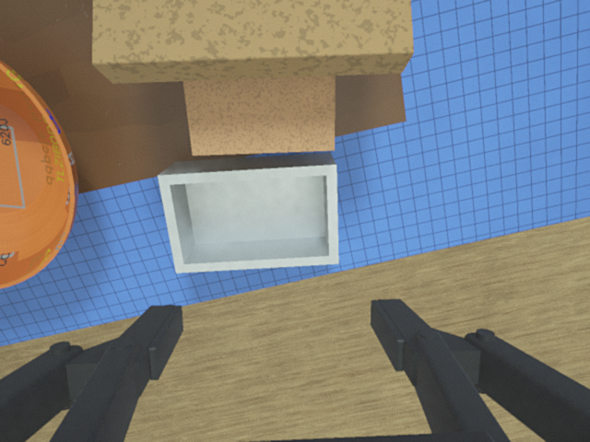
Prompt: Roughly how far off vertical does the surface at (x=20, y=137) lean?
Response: 90°

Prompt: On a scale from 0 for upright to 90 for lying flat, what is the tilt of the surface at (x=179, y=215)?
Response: 1°

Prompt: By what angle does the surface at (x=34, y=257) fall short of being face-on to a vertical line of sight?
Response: 56°

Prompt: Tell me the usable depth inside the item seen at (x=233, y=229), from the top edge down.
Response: 3.7 cm

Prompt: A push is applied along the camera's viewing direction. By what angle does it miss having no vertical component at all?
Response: 69°

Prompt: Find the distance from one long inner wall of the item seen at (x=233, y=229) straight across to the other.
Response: 6.2 cm

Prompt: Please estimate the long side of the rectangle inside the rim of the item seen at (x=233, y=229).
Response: 10.9 cm

